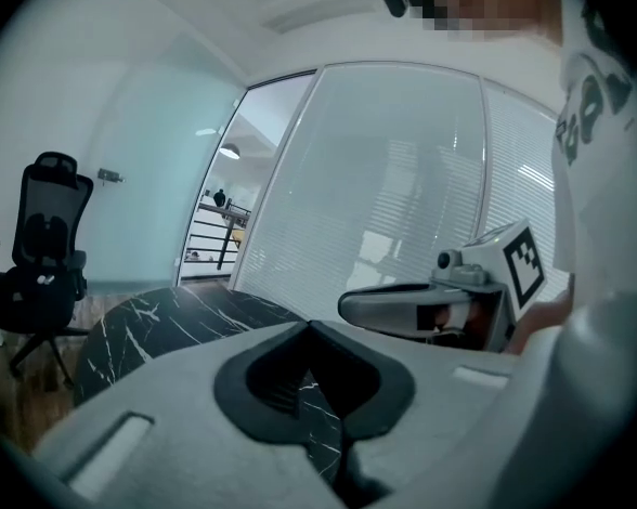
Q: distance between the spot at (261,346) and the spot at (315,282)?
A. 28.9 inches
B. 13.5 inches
A. 28.9 inches
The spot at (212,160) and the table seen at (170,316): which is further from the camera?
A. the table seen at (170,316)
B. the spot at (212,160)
B. the spot at (212,160)
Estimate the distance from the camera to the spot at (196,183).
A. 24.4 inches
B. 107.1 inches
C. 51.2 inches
C. 51.2 inches
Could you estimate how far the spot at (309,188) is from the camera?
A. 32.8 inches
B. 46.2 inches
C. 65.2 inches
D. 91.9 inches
A. 32.8 inches
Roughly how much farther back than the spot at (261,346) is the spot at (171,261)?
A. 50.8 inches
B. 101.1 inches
A. 50.8 inches
